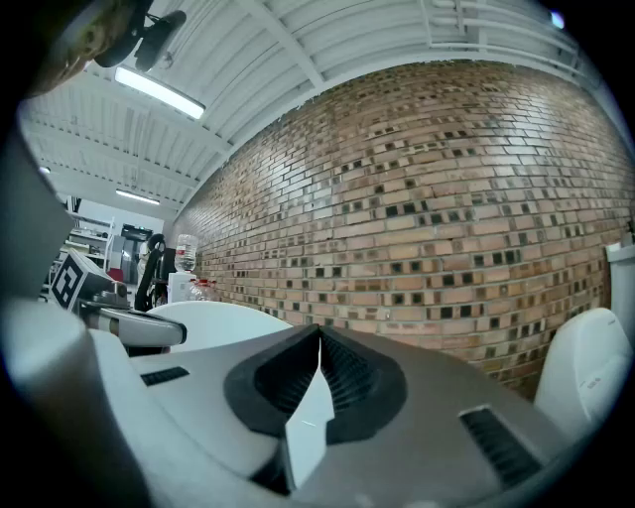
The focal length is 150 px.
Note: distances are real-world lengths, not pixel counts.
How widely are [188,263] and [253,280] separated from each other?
1.16 metres

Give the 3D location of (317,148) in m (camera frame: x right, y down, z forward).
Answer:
(-0.006, -0.669, 0.863)

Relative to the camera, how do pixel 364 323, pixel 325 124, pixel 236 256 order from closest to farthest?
1. pixel 364 323
2. pixel 325 124
3. pixel 236 256

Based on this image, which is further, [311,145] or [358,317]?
[311,145]

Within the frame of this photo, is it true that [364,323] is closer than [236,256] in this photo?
Yes

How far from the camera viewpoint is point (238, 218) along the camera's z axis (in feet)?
4.01

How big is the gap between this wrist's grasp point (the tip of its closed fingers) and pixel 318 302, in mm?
624

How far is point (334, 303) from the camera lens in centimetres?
65.7

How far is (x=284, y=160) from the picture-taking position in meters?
1.02

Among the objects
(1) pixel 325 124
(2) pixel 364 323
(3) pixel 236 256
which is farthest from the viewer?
(3) pixel 236 256

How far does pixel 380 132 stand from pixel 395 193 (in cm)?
40.2

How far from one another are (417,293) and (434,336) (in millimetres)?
183

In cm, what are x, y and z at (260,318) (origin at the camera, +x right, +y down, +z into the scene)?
(-34.5, 40.8, 82.0)

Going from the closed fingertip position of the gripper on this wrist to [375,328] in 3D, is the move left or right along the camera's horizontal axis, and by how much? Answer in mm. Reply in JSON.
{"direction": "right", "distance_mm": 241}

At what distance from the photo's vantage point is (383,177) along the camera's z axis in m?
0.62

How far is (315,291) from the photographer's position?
0.72m

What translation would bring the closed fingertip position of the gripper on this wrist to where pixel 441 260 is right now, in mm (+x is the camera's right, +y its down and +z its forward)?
(463, -18, 357)

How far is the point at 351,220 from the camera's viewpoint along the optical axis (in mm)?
674

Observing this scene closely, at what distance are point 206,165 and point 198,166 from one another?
0.21 metres

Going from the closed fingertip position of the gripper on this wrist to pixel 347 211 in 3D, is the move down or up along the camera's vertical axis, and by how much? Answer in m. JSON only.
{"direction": "up", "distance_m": 0.239}

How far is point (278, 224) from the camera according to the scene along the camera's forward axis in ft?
3.04

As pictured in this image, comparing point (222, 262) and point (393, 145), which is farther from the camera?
point (222, 262)

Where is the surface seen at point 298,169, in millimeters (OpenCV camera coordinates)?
(-132, -544, 918)

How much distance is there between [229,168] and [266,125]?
0.72 metres

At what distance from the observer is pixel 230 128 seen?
1683 mm

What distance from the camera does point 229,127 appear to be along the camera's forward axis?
1.66 m

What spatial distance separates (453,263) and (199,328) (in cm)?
121.8
